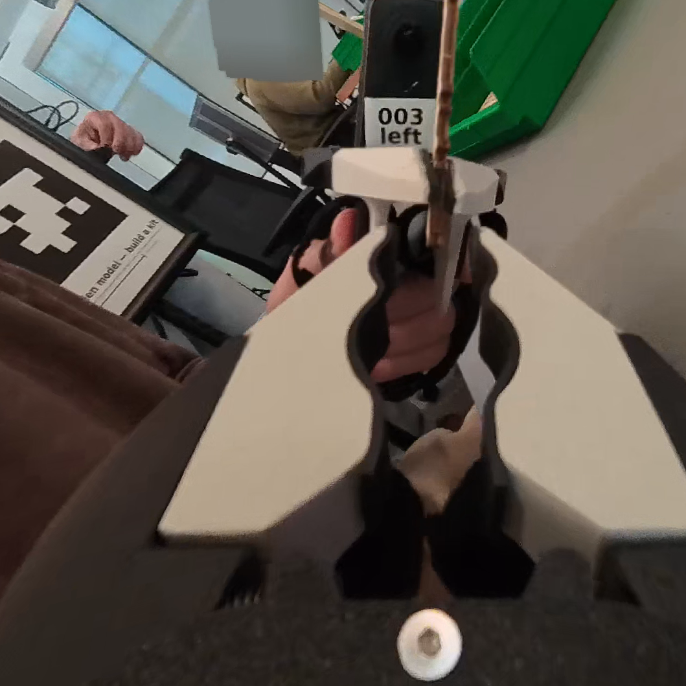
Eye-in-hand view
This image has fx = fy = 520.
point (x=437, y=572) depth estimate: 25.7 centimetres
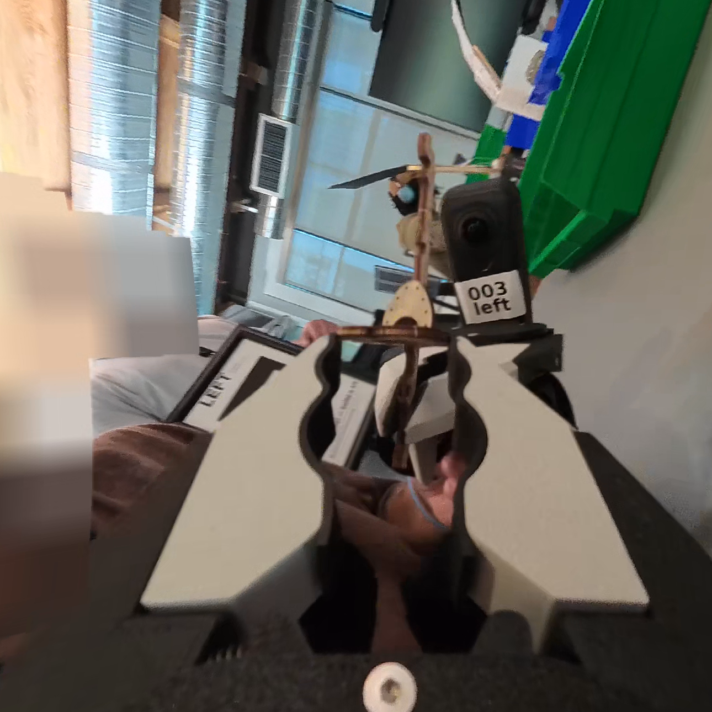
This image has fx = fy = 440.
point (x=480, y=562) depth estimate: 6.5 centimetres
